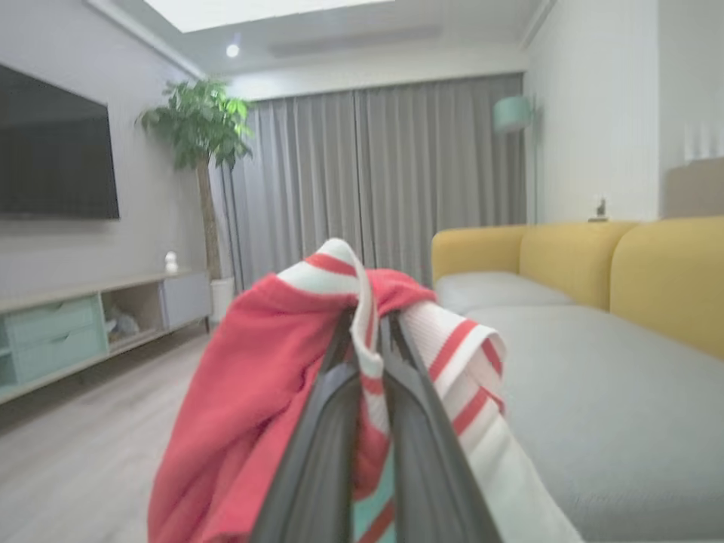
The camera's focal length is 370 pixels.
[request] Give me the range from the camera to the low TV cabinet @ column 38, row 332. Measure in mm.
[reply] 1546 mm
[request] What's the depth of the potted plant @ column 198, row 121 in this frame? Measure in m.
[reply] 2.839 m
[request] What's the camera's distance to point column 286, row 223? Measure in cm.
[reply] 380.3 cm
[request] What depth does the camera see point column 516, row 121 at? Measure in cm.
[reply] 290.0 cm
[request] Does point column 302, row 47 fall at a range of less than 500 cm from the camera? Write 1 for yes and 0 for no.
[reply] 1
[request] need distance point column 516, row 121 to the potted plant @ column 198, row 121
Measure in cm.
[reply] 245.0 cm
